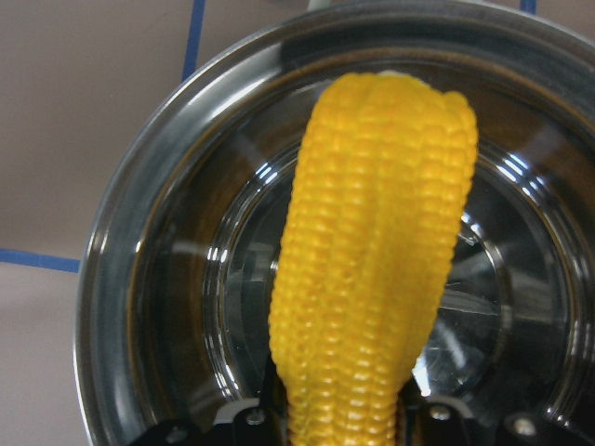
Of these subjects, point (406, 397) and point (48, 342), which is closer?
point (406, 397)

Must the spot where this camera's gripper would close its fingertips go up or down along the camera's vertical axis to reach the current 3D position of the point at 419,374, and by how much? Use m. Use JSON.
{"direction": "down", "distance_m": 0.027}

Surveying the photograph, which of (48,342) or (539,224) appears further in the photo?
(48,342)

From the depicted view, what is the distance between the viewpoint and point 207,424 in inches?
8.34

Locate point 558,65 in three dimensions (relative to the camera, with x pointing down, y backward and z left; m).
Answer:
(-0.056, -0.153, -0.092)

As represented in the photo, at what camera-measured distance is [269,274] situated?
25.6 cm

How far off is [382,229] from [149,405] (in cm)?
13.2

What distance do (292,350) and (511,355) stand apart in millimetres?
155

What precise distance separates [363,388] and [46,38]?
0.39m

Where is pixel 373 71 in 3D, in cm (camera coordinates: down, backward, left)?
(-6.3, -18.0, -3.0)

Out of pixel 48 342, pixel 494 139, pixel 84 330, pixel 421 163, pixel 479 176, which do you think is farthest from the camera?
pixel 48 342

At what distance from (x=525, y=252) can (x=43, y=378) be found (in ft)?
1.13

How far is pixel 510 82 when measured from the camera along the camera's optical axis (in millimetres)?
166

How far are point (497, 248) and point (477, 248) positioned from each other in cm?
1.1

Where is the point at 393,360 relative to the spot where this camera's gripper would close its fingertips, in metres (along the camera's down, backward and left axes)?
(-0.017, 0.030, -0.016)

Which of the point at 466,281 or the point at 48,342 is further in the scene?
the point at 48,342

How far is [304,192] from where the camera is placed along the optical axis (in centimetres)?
13.2

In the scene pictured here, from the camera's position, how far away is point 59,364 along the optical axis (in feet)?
1.06

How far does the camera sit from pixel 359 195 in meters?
0.13

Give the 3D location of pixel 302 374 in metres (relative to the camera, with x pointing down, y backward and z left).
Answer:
(0.047, -0.132, 0.000)

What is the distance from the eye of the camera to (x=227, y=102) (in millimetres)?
181

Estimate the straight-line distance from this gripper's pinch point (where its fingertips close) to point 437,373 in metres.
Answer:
0.11

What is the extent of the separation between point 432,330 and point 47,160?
31.7 centimetres

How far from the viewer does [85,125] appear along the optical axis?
13.44 inches

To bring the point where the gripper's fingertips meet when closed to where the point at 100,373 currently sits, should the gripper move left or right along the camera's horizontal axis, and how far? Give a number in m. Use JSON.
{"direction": "left", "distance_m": 0.094}

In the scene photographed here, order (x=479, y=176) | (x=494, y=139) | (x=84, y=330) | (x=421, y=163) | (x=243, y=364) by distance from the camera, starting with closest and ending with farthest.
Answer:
(x=421, y=163), (x=84, y=330), (x=494, y=139), (x=479, y=176), (x=243, y=364)

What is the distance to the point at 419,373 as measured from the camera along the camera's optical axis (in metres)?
0.24
